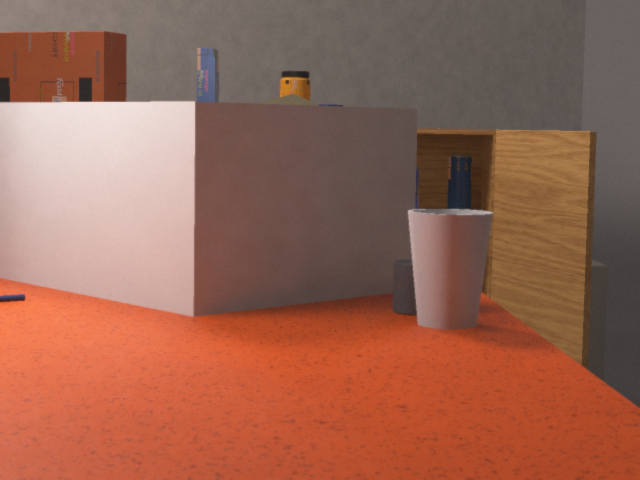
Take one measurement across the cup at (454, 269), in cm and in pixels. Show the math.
Physical size ≈ 5.4 cm
Opposite edges: (413, 269), (484, 269)
Apparent size = 484 − 413 = 71 px
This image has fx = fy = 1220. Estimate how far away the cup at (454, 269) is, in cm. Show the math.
Distance from the camera = focal length × physical size ÷ apparent size = 1220 × 5.4 ÷ 71 = 92.8 cm
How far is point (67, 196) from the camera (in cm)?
109.8
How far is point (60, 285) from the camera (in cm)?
111.5
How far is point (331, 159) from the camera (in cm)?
106.5
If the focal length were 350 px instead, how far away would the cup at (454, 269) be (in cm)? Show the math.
Distance from the camera = focal length × physical size ÷ apparent size = 350 × 5.4 ÷ 71 = 26.6 cm
